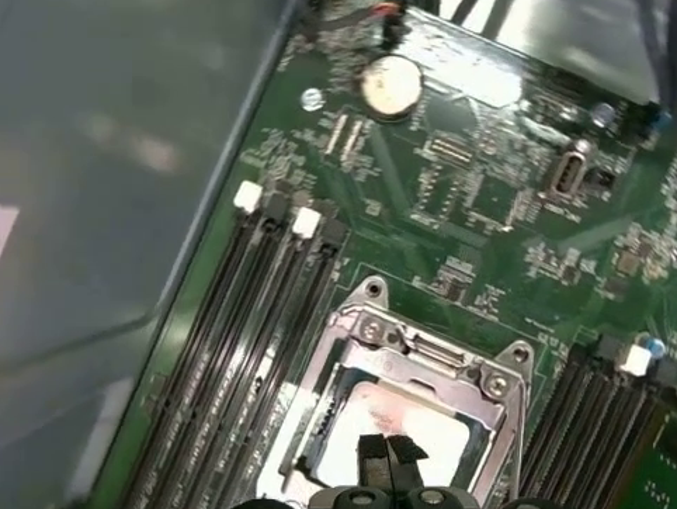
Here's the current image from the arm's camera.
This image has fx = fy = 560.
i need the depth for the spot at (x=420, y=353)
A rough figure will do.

7 inches.

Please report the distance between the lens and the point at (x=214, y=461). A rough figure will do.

8 inches.

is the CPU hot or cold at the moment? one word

Unknown

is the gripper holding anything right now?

It doesn't appear to be holding anything; its dark fingertips are close together over the CPU, and I can't tell if they're touching it.

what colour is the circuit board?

Green

